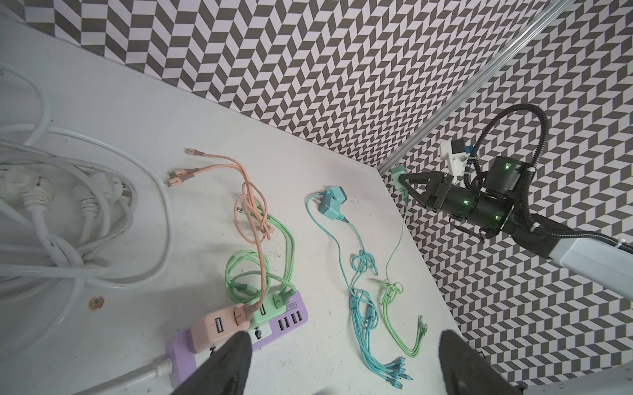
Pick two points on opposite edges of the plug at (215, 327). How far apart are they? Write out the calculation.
Actual size ≈ 5.6 cm
Edges: (191, 339), (244, 314)
Apparent size = sqrt((244 - 191)^2 + (339 - 314)^2) = 59 px
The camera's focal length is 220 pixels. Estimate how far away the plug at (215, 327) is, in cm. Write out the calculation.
Depth = focal length * actual size / apparent size = 220 * 5.6 / 59 = 20.9 cm
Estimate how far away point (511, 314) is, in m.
0.69
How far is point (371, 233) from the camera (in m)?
0.64
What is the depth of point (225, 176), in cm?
39.8
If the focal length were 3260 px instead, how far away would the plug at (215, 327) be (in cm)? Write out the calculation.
Depth = focal length * actual size / apparent size = 3260 * 5.6 / 59 = 309.4 cm
